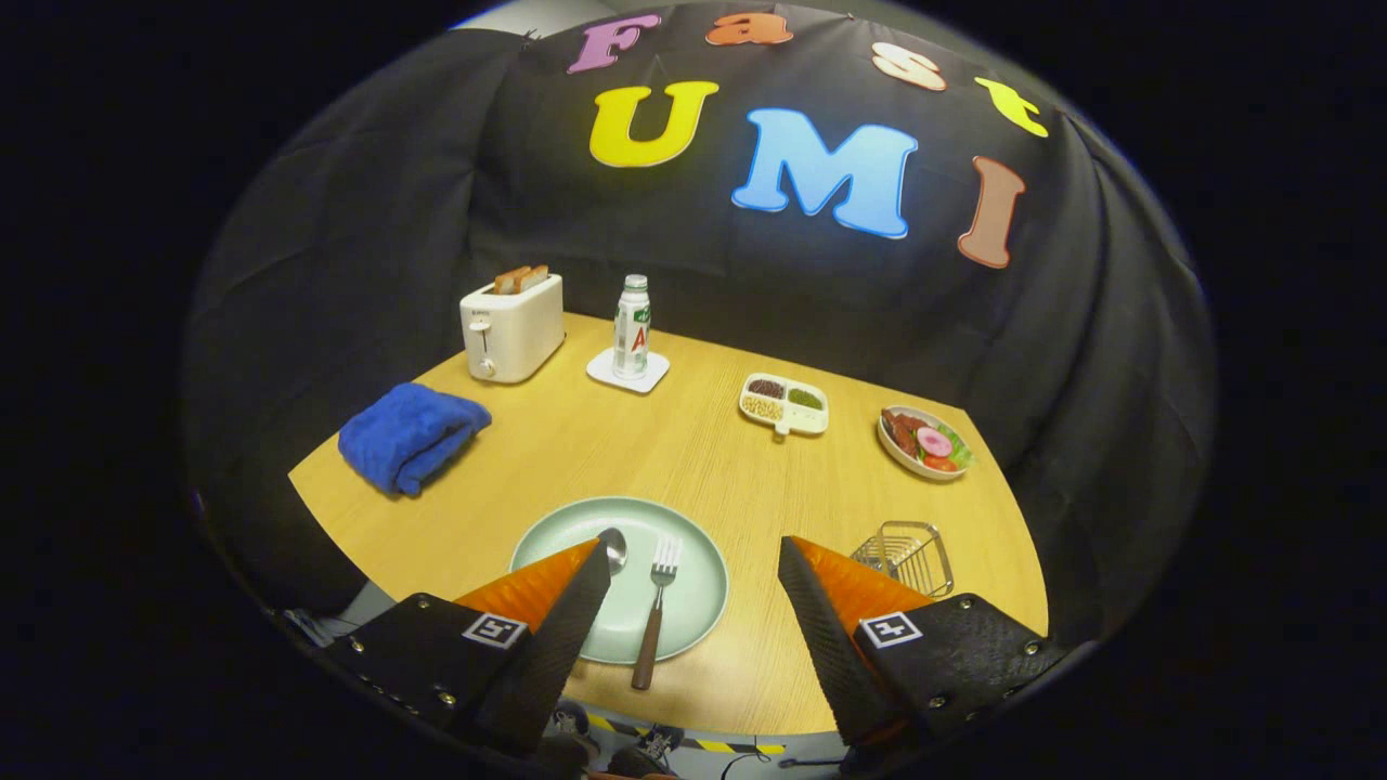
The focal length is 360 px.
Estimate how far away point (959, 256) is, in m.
0.47
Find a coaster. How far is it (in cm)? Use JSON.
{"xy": [657, 364], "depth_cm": 54.9}
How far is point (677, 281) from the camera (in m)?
0.62
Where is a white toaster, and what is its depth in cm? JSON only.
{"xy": [493, 332], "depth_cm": 40.4}
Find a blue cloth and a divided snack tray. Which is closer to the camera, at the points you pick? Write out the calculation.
Blue cloth: pixel (426, 424), depth ≈ 25.4 cm
Divided snack tray: pixel (767, 404), depth ≈ 49.4 cm
Compare the depths: 25.4 < 49.4
Closer to the camera: blue cloth
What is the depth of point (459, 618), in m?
0.05
